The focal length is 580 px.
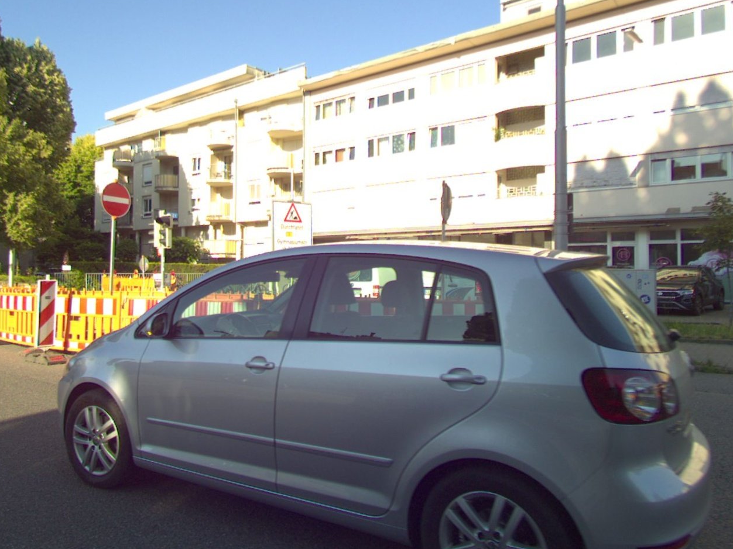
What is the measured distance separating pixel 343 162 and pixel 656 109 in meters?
16.4

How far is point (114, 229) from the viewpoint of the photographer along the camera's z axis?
4725 cm

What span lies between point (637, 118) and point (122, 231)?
39.6 metres

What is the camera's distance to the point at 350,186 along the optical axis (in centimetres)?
3419

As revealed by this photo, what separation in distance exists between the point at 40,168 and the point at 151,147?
65.6 feet

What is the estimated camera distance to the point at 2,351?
10.1 m

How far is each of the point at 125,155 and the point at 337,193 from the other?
910 inches

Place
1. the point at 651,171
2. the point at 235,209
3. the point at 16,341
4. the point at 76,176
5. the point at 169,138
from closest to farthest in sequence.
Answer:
the point at 16,341 → the point at 651,171 → the point at 235,209 → the point at 169,138 → the point at 76,176

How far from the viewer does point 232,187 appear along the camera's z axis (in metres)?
41.7

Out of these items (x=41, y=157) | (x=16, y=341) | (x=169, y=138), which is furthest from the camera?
(x=169, y=138)

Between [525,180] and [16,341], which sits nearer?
[16,341]

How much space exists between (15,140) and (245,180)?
49.2 feet

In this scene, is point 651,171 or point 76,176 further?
point 76,176

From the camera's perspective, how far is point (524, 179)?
97.2ft

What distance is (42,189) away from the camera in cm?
2673

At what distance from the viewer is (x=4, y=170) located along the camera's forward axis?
25.8m

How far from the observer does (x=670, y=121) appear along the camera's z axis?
81.8ft

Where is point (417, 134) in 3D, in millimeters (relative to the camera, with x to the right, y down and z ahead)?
(2659, -7333, 31713)

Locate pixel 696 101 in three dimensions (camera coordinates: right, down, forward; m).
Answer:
(12.89, -6.69, 24.58)

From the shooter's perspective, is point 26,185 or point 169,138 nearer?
point 26,185

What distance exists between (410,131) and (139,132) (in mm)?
26491

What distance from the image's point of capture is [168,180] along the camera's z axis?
43.6 meters

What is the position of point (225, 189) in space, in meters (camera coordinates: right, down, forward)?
(-10.45, -6.13, 42.14)
